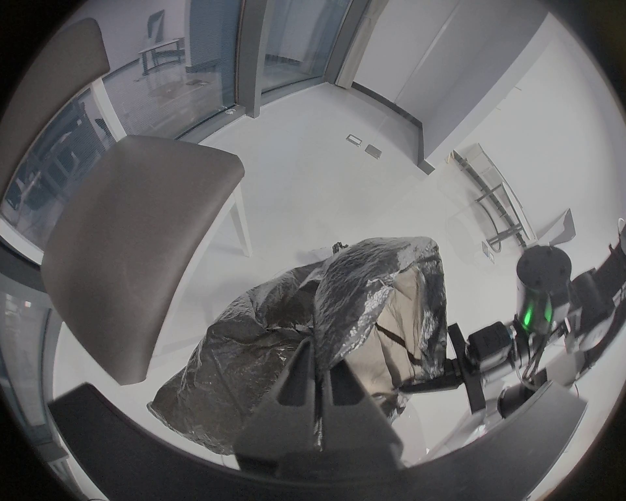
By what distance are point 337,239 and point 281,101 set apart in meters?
1.301

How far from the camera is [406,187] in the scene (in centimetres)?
109.0

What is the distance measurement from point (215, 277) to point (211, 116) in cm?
100.0

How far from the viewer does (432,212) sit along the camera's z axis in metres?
1.086

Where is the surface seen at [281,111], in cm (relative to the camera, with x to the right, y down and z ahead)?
(-23.6, -107.3, 105.2)

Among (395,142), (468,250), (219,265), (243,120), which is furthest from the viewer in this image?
(395,142)

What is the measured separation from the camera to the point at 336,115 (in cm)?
121.8

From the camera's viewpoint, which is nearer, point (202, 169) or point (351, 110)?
point (202, 169)

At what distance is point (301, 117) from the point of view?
107.3cm

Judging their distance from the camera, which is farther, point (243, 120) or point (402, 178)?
point (402, 178)

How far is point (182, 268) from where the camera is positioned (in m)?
0.181

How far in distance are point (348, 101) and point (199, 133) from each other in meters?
1.581

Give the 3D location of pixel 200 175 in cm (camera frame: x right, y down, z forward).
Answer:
(-17.1, -11.5, 21.6)

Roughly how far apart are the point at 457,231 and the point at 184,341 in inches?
72.37

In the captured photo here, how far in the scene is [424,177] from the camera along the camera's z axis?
124.2cm

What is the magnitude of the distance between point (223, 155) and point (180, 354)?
641 mm

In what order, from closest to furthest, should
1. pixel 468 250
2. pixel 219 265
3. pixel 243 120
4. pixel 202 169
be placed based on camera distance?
1. pixel 202 169
2. pixel 219 265
3. pixel 243 120
4. pixel 468 250

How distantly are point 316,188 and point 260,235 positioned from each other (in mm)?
390

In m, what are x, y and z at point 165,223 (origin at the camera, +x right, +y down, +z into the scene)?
(-0.194, -0.037, 0.177)

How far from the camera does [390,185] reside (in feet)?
3.392

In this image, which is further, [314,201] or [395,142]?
[395,142]

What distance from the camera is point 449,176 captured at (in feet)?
4.817

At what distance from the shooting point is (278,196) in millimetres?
770
